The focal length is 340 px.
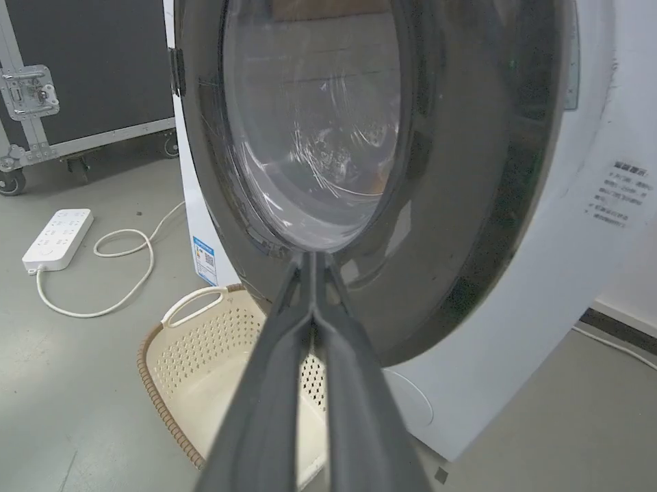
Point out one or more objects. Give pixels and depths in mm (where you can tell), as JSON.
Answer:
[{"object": "door", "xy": [451, 171]}, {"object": "black wheeled case", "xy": [74, 68], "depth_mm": 868}]

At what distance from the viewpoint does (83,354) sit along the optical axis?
0.59 metres

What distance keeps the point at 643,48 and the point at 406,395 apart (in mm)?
456

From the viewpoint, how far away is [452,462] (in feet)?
1.77

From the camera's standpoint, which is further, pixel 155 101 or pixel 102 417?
pixel 155 101

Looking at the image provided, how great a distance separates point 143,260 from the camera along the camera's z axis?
0.82m

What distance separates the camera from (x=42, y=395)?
51.8 centimetres

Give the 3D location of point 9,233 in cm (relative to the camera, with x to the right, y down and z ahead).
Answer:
(-87.2, -3.4, 83.3)

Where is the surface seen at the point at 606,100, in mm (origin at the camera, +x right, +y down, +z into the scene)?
(196, -103, 240)

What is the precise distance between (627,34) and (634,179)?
0.322 ft

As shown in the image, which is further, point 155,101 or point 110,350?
point 155,101

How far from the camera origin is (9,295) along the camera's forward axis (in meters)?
0.67

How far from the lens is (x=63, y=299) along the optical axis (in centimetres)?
68.6

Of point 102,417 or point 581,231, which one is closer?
point 581,231

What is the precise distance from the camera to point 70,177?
1113 mm

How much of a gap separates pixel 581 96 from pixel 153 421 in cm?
67.0

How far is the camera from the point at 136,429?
19.81 inches

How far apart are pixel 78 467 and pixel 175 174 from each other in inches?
38.64
